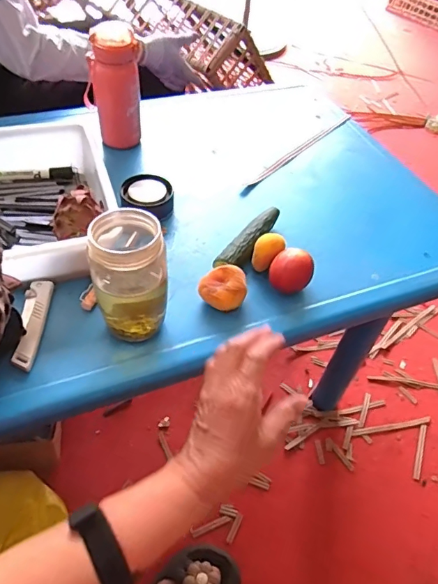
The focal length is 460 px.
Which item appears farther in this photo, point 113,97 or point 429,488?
point 429,488

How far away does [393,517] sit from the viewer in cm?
90.2

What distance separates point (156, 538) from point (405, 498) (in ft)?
2.462

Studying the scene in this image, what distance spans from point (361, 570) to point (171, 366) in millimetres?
620

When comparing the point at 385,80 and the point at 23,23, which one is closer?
the point at 23,23

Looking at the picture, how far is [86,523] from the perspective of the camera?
1.116 ft

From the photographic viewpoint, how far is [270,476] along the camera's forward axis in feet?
3.028

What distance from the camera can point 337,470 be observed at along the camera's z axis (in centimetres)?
94.8

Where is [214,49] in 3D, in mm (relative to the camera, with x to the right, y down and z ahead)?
(-10, -532, 1001)

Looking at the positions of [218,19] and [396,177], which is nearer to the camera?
[396,177]

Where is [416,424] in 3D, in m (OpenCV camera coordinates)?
(0.442, 0.297, 1.026)

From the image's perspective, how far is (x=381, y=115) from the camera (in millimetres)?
1892

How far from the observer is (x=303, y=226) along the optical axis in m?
0.686

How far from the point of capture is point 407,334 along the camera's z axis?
3.883 ft

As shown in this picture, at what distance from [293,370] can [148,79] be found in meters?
0.734

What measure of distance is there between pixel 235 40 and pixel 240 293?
68.3 cm

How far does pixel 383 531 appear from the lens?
88.2cm

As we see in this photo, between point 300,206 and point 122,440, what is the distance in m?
0.591

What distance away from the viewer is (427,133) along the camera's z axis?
1.845 metres

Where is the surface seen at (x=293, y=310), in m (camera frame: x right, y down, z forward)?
(0.093, 0.023, 0.566)

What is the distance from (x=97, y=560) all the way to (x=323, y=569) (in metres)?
0.643

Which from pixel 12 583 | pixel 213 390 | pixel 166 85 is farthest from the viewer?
pixel 166 85

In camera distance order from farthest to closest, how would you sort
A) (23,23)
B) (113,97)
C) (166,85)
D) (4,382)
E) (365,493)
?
(166,85), (365,493), (23,23), (113,97), (4,382)
